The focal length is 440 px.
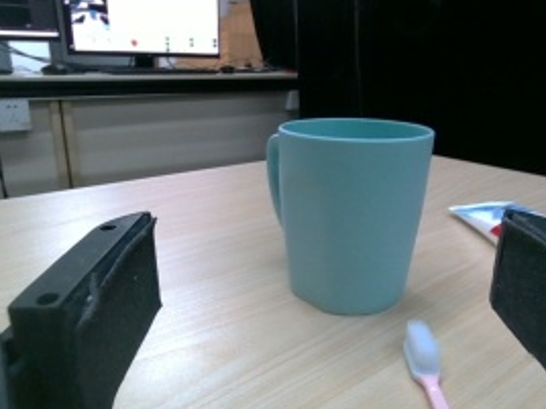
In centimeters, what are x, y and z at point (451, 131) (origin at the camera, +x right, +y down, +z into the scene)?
(48.6, -20.0, 119.2)

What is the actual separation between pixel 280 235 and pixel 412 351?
180 millimetres

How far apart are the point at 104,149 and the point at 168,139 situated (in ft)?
0.728

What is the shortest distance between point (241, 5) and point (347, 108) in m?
1.020

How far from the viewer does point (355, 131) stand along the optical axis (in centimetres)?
28.8

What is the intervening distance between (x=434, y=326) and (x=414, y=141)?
10.2 centimetres

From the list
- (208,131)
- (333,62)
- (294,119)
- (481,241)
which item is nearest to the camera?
(481,241)

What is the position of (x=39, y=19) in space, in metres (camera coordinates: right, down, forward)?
(-0.806, -0.641, 1.542)

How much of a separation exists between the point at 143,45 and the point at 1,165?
729mm

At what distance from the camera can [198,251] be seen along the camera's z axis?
13.25 inches

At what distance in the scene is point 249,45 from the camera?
2166 millimetres

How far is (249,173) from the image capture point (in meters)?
0.562

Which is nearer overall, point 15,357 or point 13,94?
point 15,357

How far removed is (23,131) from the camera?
4.271 feet

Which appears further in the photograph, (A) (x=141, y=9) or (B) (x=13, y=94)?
(A) (x=141, y=9)

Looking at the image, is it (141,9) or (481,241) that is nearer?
(481,241)

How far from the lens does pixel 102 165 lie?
58.24 inches

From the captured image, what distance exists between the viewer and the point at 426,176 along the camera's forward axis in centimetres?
23.8

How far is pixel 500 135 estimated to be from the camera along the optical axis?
41.74 inches

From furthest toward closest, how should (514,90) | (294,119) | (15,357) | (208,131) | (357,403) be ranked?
1. (294,119)
2. (208,131)
3. (514,90)
4. (357,403)
5. (15,357)

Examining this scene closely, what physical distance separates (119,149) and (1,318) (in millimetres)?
1324

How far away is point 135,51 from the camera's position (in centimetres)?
170.9

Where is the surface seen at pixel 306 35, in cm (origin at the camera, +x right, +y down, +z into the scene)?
(12.0, -59.7, 156.1)
